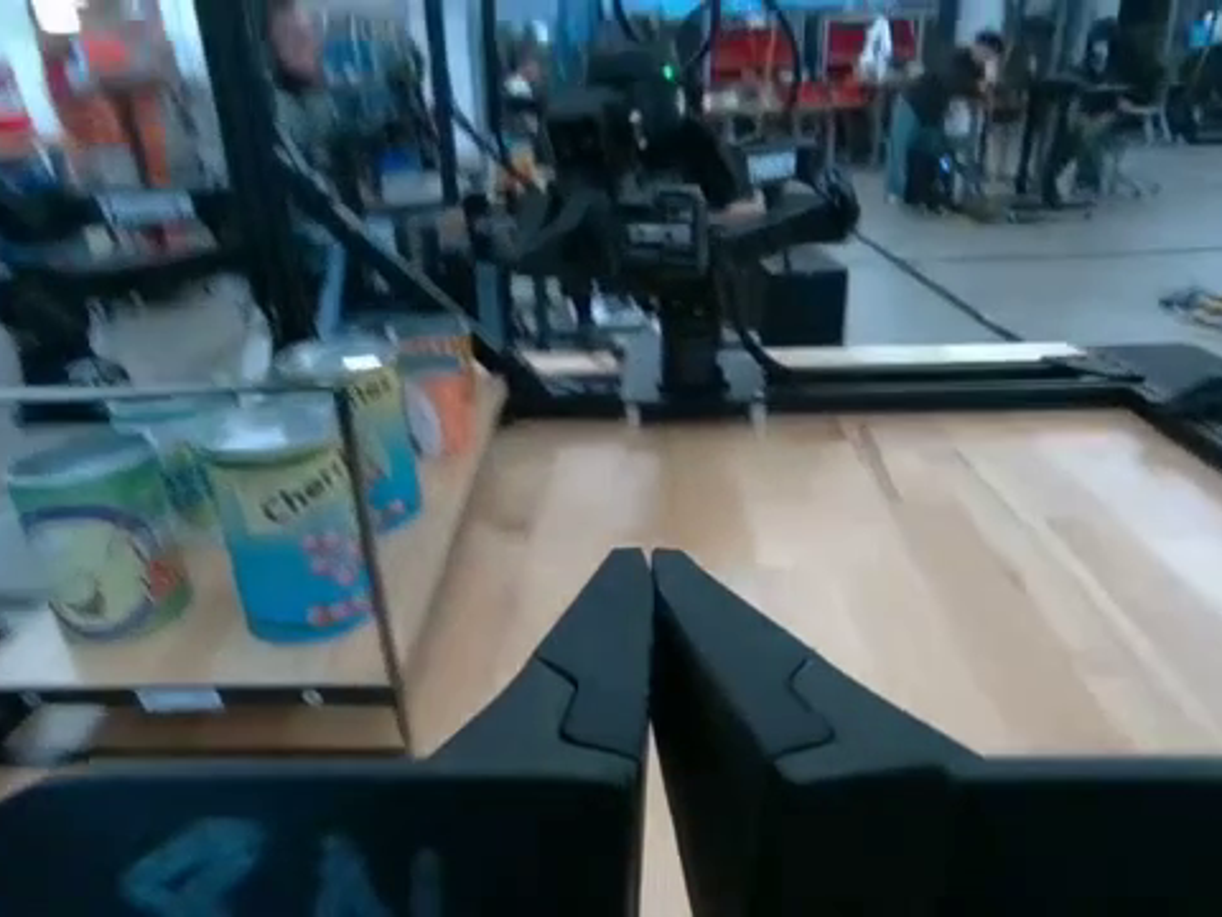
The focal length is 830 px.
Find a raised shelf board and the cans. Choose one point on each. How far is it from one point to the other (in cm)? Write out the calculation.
Raised shelf board: pixel (171, 655), depth: about 37.8 cm
Cans: pixel (299, 523), depth: about 35.6 cm
Difference in the image plane: about 9.2 cm
Depth difference = 37.8 - 35.6 = 2.2 cm
Straight-line distance = sqrt(difference in the image plane^2 + depth difference^2) = sqrt(9.2^2 + 2.2^2) = 9.5 cm
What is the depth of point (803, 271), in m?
2.52
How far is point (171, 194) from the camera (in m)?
0.82
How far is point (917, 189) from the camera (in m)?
5.74
